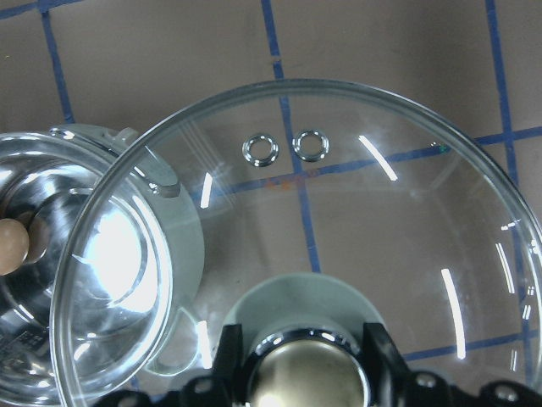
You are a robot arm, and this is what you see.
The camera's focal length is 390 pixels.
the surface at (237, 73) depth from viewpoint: 436mm.
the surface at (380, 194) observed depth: 444mm.
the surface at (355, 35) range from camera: 428mm.
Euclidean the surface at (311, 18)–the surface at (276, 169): 167mm.
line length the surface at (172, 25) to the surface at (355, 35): 200mm.
